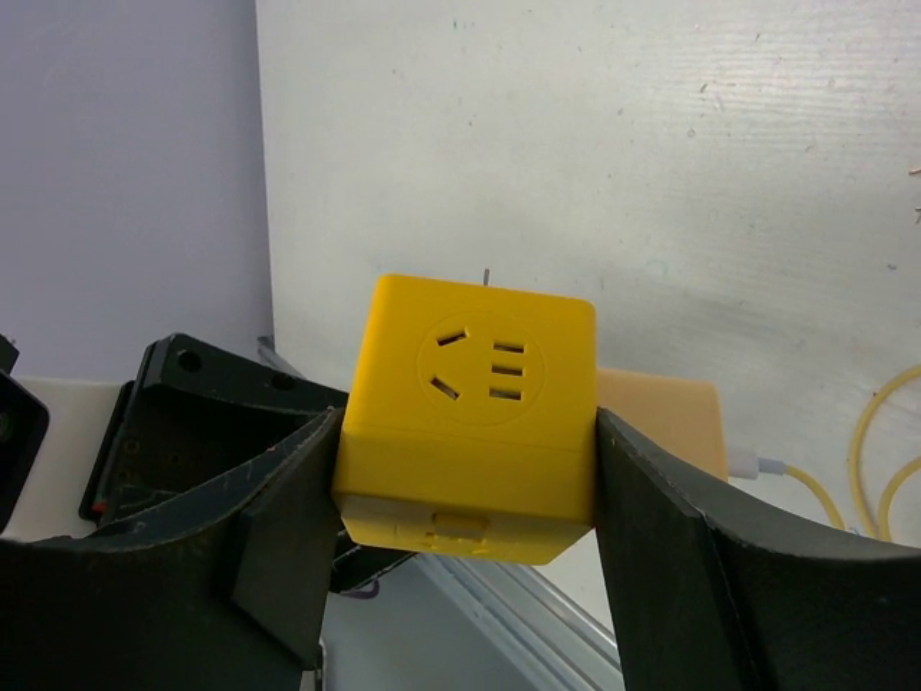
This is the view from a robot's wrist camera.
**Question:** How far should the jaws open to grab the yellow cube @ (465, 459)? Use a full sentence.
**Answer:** The real width of the yellow cube @ (465, 459) is roughly 5.6 cm.

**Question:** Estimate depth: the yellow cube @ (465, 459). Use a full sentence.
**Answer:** In this image, the depth of the yellow cube @ (465, 459) is roughly 12.4 cm.

